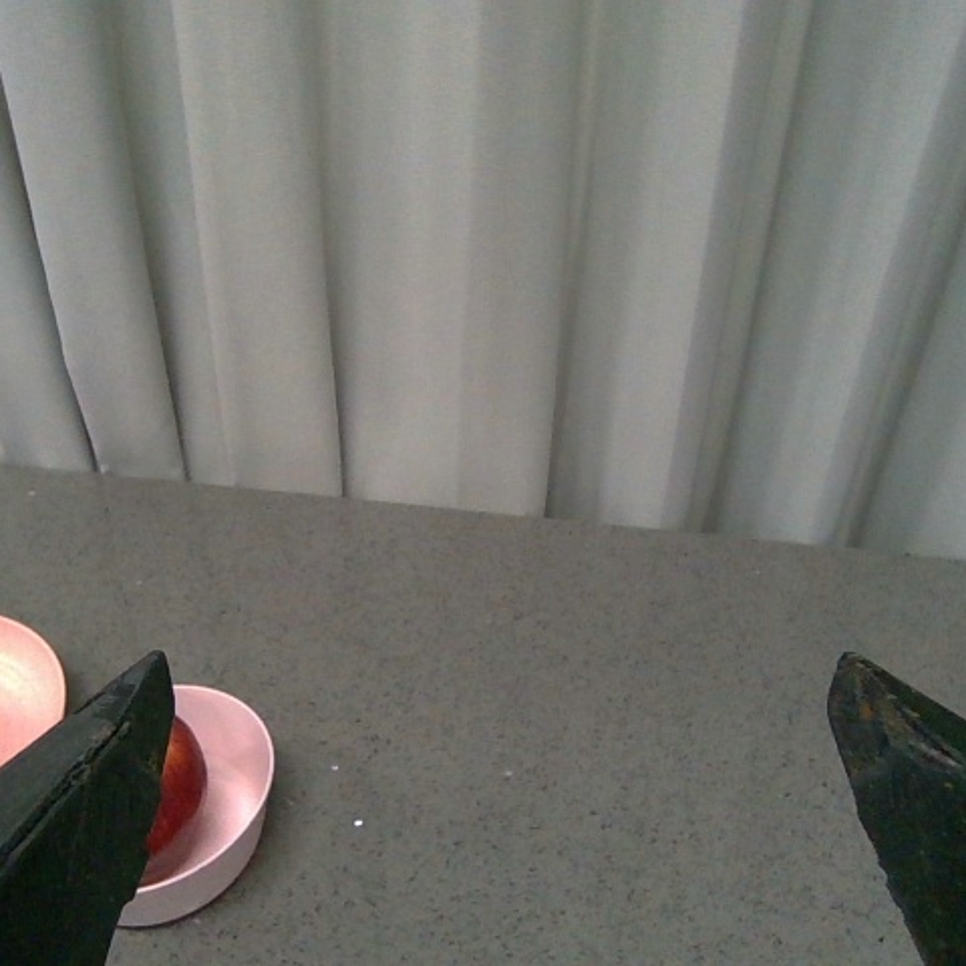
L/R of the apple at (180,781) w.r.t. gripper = Left
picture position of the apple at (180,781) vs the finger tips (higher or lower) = Lower
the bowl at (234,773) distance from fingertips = 0.371 m
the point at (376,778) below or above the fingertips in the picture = Below
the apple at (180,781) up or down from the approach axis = Down
